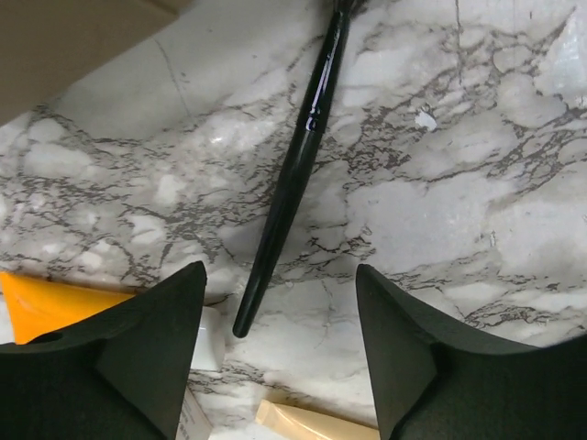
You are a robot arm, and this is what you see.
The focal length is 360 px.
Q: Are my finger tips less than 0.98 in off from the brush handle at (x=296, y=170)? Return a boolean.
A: False
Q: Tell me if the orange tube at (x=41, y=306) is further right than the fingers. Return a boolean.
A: False
